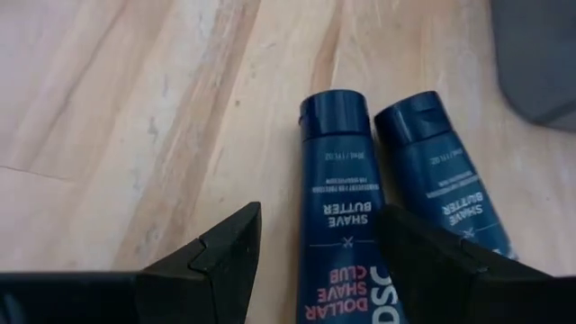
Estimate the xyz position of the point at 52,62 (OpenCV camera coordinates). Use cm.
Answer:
(-11.6, -4.9, 14.1)

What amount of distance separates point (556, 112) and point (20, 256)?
240mm

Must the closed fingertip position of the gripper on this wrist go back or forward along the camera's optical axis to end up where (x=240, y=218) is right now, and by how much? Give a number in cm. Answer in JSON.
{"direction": "back", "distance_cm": 2.1}

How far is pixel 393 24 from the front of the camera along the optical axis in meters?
0.168

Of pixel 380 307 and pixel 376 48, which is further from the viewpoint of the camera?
pixel 376 48

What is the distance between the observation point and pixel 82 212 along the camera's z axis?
118 millimetres

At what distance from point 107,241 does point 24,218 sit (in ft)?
0.115

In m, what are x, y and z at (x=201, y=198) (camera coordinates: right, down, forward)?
(-0.038, 0.015, 0.124)

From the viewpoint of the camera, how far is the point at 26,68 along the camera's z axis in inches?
5.46

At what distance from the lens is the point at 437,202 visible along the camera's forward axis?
111 mm

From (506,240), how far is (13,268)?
192 millimetres

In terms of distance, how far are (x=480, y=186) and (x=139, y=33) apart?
177 mm

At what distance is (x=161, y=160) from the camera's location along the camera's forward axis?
129mm

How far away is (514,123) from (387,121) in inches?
3.30

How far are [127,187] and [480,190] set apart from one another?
14.5cm

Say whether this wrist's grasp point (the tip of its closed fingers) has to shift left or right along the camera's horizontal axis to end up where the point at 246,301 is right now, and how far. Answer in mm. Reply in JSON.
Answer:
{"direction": "left", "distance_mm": 23}

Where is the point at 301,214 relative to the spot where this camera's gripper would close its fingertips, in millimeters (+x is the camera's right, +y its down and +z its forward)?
(-6, 2, 6)

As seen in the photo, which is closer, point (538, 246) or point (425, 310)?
point (425, 310)

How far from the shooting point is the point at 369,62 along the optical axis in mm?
157

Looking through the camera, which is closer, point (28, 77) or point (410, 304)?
point (410, 304)

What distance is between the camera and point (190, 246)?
0.070 m

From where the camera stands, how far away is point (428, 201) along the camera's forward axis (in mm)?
111

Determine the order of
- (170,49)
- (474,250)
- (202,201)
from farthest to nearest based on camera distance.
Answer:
(170,49)
(202,201)
(474,250)

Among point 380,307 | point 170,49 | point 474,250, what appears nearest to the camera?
point 474,250

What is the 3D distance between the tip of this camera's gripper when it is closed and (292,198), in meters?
0.021

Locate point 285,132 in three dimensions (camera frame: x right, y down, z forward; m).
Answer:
(-0.002, -0.014, 0.139)

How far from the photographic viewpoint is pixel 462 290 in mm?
60
